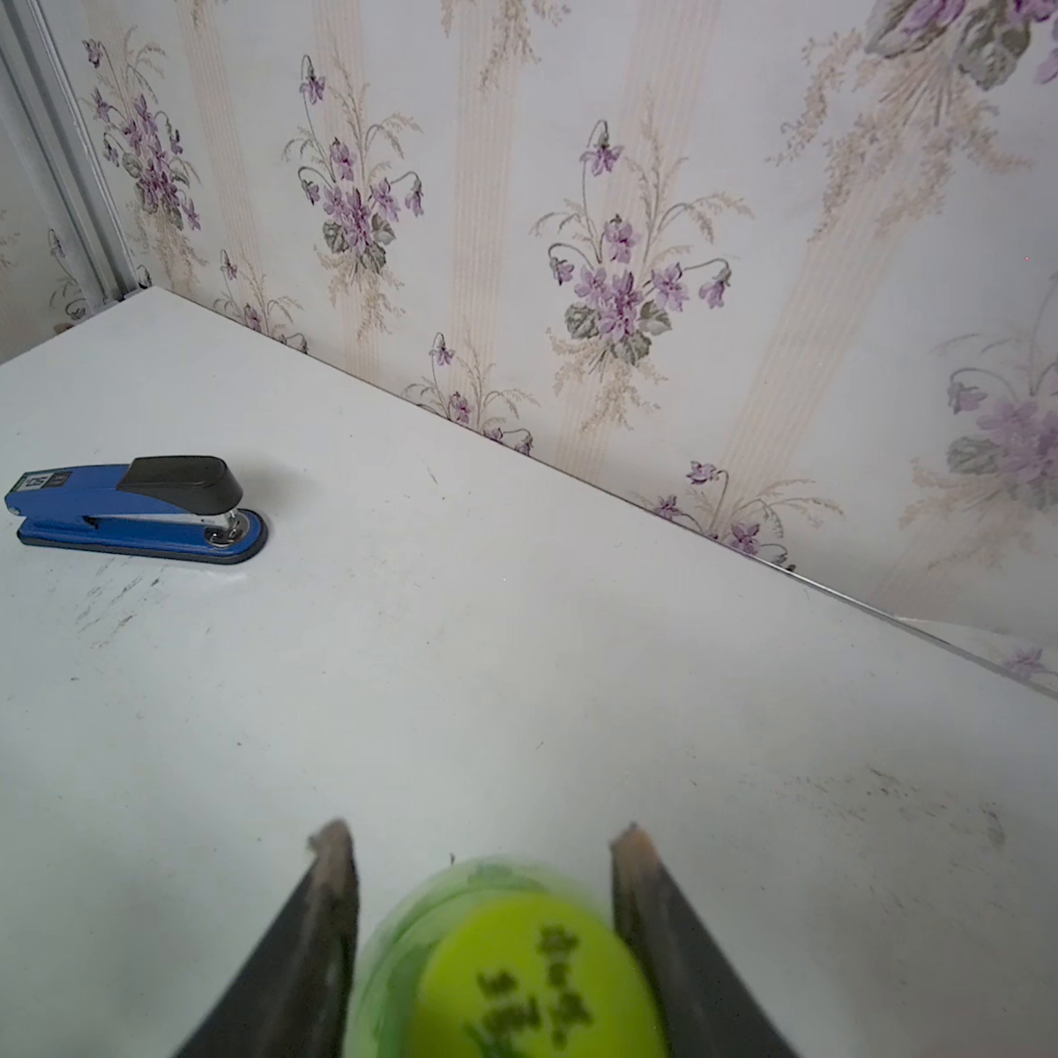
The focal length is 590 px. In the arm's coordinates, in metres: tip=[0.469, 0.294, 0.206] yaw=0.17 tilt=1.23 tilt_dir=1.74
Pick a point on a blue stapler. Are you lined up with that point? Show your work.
Blue stapler: pixel (136, 508)
Spot straight below the gripper: (465, 1027)
Offset right in the picture: about -0.207 m
Offset up in the picture: about 0.224 m
Picture right, in the arm's axes = (cos(yaw), sin(yaw)) = (cos(0.17), sin(0.17)) = (0.986, 0.169)
Picture up, in the arm's axes = (-sin(yaw), cos(yaw)) = (-0.169, 0.986)
Move = offset right * picture right + offset up * picture up = -0.207 * (0.986, 0.169) + 0.224 * (-0.169, 0.986) = (-0.242, 0.186) m
Goal = tip + move = (0.469, 0.294) + (-0.242, 0.186) = (0.227, 0.480) m
Distance to move = sqrt((-0.242)^2 + 0.186^2) = 0.305 m
Lined up (within 0.02 m)? 0.305 >= 0.02, so no
